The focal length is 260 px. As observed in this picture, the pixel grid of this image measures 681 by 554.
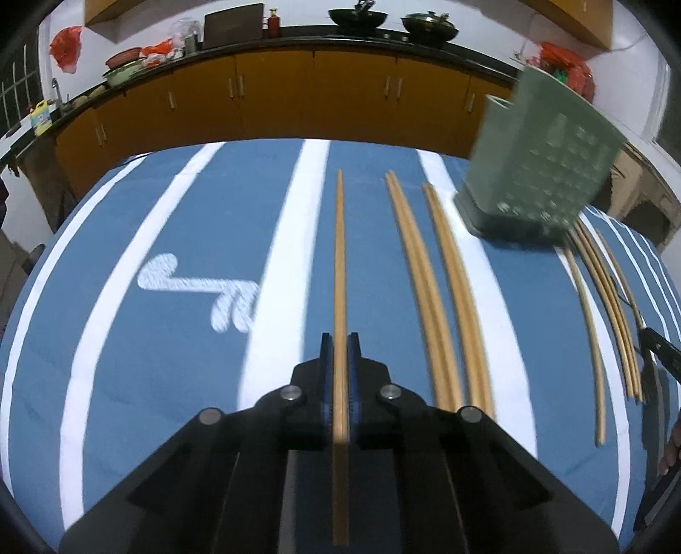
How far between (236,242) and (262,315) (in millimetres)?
64

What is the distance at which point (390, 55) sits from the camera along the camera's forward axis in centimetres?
85.2

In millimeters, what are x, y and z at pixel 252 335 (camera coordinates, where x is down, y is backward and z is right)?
(31, -132, -47)

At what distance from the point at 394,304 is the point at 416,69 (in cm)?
128.0

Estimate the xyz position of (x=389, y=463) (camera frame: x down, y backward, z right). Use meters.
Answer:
(0.083, -0.095, 0.022)

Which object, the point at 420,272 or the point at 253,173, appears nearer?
the point at 420,272

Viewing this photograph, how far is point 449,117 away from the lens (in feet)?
3.54

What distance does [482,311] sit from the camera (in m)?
0.15

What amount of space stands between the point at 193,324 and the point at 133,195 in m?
0.20

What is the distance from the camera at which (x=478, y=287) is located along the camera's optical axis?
162 millimetres

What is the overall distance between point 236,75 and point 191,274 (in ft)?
4.29

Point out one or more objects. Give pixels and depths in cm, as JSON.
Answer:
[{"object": "single wooden chopstick", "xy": [339, 273], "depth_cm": 15.8}, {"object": "green perforated utensil holder", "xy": [541, 171], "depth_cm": 13.9}, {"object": "counter", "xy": [170, 341], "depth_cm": 12.4}]

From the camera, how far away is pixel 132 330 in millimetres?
124

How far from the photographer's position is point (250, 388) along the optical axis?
115 mm

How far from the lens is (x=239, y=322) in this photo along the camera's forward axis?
5.36 inches

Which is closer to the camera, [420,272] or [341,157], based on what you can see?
[420,272]

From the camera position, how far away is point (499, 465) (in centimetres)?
4.7

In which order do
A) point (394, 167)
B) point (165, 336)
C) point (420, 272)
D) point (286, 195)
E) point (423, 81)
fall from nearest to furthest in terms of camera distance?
1. point (165, 336)
2. point (420, 272)
3. point (286, 195)
4. point (394, 167)
5. point (423, 81)
